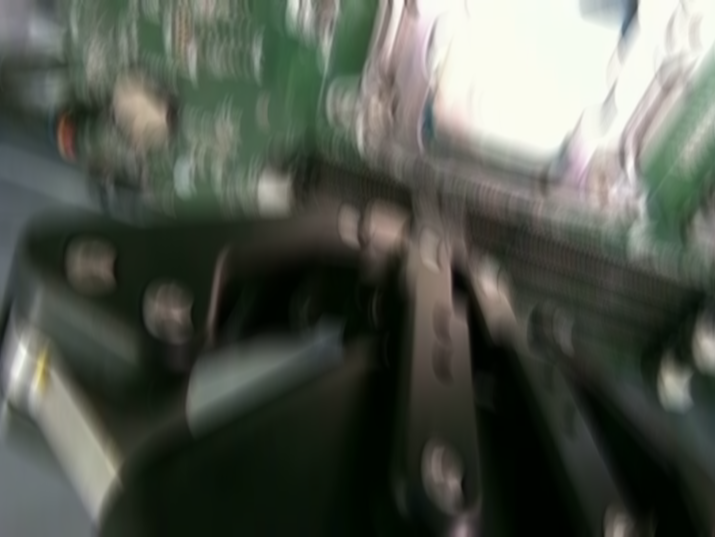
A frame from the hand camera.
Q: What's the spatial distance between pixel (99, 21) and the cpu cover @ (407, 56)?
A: 10.2 cm
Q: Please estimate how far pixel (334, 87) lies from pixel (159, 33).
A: 5.9 cm
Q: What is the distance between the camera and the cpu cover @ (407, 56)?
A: 14.5 cm
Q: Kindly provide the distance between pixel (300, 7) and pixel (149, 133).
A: 7.1 cm
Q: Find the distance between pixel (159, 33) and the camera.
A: 16.9 cm
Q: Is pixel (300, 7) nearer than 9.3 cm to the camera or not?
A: No
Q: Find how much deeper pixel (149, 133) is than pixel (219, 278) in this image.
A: 10.4 cm
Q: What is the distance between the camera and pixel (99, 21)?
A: 17.2 cm
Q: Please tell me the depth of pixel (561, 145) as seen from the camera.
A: 14.7 cm
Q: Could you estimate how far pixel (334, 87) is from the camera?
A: 16.4 cm
